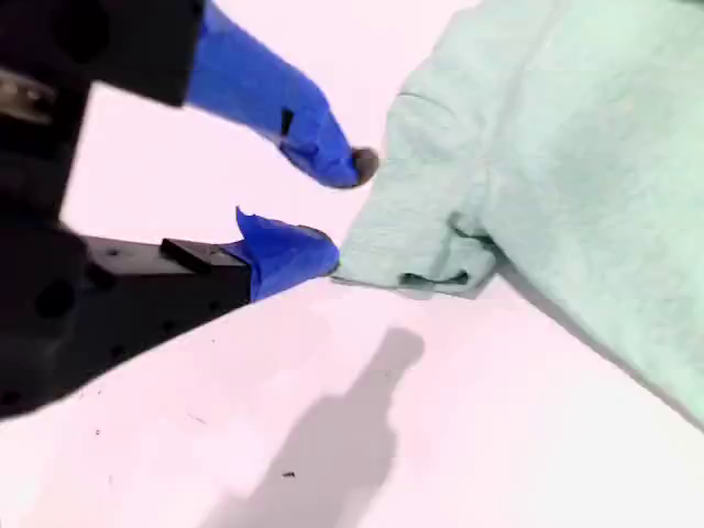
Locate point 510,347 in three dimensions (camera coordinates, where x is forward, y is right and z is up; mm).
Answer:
(161, 46, -35)

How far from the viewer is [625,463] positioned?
0.125 metres

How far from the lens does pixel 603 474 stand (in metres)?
0.125

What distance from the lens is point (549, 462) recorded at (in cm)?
13.1

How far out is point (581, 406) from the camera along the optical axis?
0.138 metres

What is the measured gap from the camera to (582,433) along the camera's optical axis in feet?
0.437

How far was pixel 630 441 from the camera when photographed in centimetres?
12.8

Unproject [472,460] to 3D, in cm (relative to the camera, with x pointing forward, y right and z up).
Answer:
(14.1, 2.8, -6.6)

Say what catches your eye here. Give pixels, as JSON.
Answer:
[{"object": "bunched sleeve", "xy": [424, 237]}]

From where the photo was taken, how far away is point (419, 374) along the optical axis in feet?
0.552

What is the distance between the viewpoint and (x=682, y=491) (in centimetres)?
11.7
